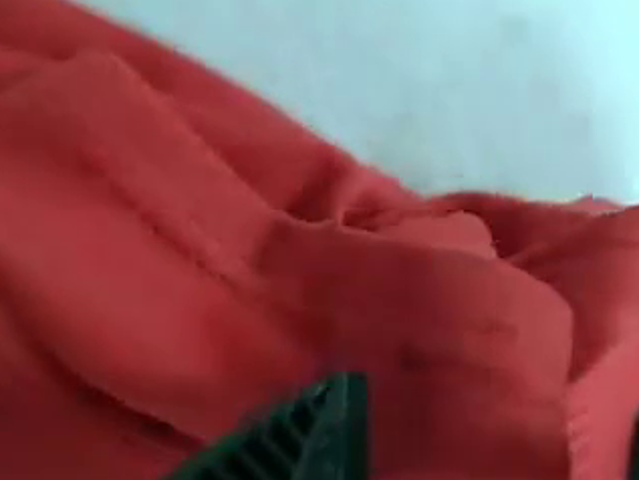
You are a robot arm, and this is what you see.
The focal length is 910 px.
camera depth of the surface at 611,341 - 13.3 cm
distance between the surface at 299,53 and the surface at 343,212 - 3.8 cm
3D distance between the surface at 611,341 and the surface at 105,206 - 8.4 cm
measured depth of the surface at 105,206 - 15.5 cm
